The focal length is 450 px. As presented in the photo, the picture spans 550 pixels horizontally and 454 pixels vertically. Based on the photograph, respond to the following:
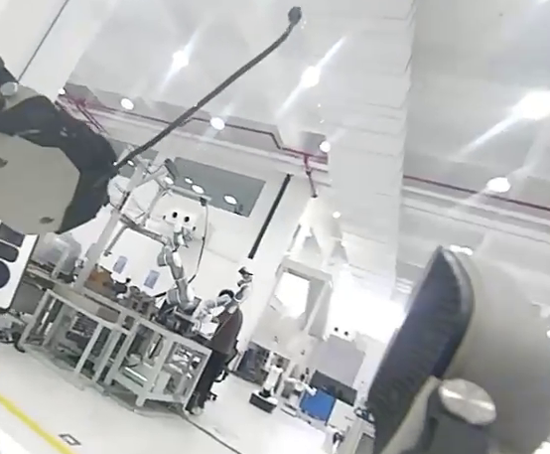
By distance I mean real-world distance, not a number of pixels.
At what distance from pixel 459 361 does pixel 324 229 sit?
21.884 feet

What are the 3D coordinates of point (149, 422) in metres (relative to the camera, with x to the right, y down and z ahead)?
(-1.109, 1.719, 3.647)

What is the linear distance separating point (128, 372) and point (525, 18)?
428.3cm

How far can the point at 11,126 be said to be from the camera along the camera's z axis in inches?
5.30

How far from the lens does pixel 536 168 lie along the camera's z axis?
16.257ft

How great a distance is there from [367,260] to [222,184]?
2361 mm

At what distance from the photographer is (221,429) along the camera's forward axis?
4.76 meters

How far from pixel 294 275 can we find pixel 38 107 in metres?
6.44

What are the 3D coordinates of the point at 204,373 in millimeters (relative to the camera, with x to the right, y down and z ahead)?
(-778, 1554, 4561)

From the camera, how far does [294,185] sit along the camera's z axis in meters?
6.69

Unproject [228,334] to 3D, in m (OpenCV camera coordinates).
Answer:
(-0.534, 1.165, 4.720)

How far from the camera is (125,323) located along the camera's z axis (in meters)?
4.05

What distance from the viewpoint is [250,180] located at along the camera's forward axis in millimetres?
6582

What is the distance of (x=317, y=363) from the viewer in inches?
248.33

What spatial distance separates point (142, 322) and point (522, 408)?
423.1 centimetres

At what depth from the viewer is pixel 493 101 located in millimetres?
4470

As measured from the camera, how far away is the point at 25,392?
278.0 cm
